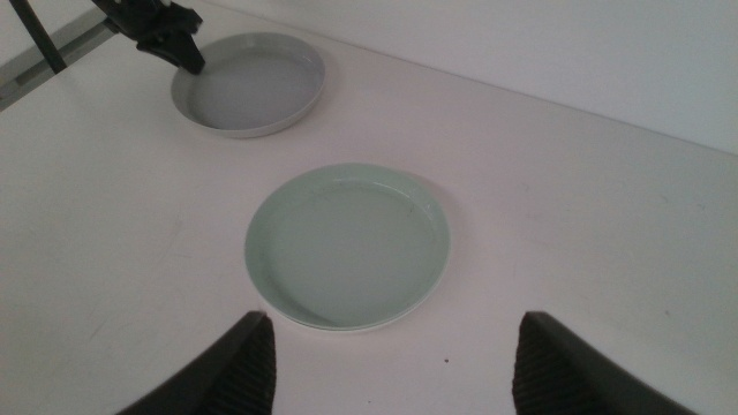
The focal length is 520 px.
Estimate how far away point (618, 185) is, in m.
0.536
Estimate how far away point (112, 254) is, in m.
0.515
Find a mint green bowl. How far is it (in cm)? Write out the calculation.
Location: (347, 236)
Opposite edges: (246, 247), (449, 247)
Apparent span = 449 - 246 = 203 px
True span ≈ 18.8 cm
Distance from the camera = focal length * true span / apparent span = 520 * 18.8 / 203 = 48.2 cm
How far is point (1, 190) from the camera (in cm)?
58.3
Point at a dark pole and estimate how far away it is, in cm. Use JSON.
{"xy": [39, 40], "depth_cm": 66.9}
